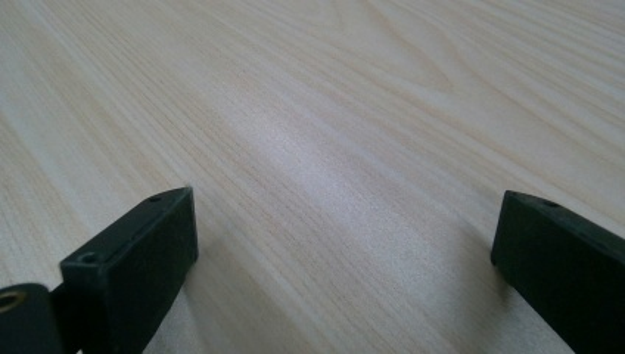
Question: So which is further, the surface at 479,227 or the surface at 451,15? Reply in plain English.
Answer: My answer is the surface at 451,15.

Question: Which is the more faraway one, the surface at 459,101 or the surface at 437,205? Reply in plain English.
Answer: Probably the surface at 459,101.

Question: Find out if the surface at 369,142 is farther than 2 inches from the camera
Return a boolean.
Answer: true

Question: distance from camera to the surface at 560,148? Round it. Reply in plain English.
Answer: Roughly 5 inches from the viewpoint.

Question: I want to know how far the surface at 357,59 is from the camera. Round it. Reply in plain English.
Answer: It's 5 inches away.

